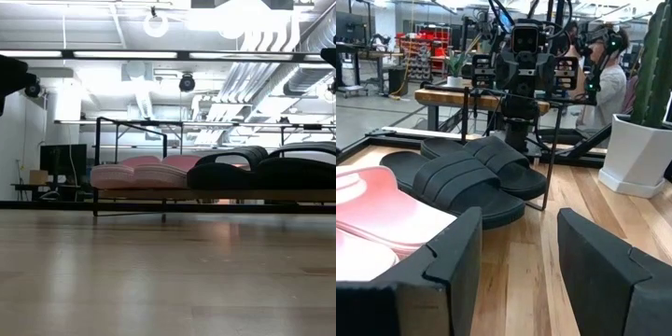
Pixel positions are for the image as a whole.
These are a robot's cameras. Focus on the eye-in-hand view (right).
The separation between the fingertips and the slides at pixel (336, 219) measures 25 centimeters.
